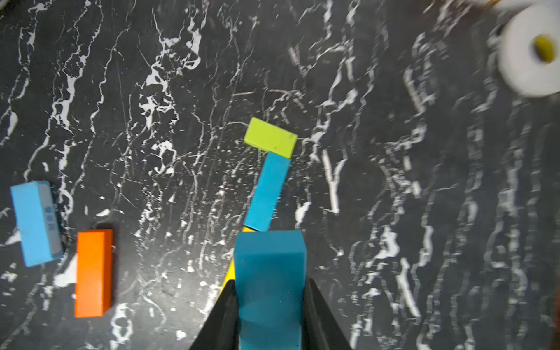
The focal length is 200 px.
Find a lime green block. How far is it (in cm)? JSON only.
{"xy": [265, 136], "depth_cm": 24.3}
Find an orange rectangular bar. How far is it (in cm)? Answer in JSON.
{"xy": [96, 239], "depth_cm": 22.4}
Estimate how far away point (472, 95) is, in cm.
28.3
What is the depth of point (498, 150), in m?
0.28
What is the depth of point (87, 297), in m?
0.22
